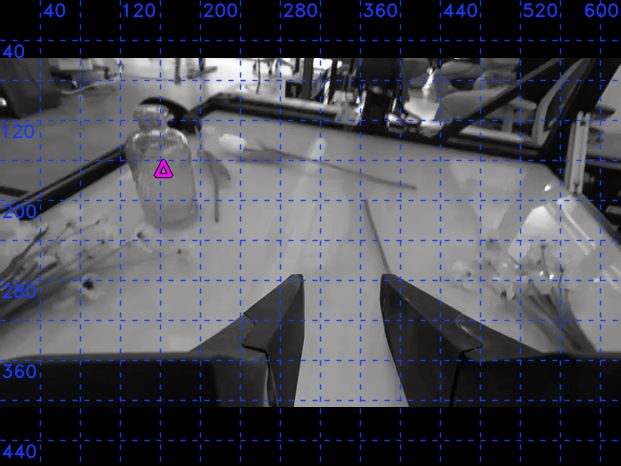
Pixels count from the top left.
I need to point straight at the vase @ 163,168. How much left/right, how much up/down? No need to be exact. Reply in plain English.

Needs 166 millimetres to the left and 10 millimetres up to point at the vase @ 163,168.

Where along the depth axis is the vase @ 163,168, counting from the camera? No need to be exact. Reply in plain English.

323 millimetres.

